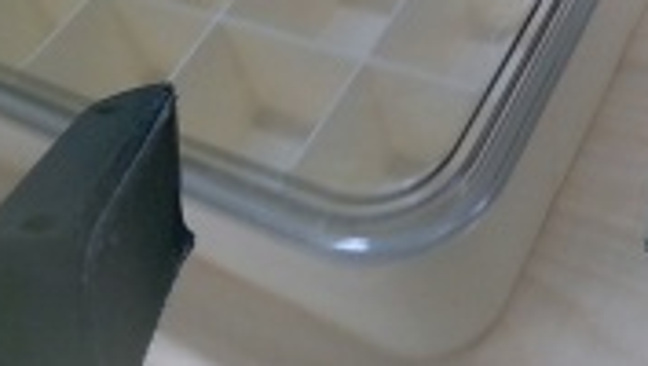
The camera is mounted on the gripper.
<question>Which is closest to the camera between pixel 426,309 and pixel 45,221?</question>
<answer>pixel 45,221</answer>
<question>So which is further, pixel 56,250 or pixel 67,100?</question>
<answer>pixel 67,100</answer>
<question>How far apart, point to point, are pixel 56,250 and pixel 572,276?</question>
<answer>0.189 metres</answer>
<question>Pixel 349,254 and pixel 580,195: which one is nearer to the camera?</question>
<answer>pixel 349,254</answer>
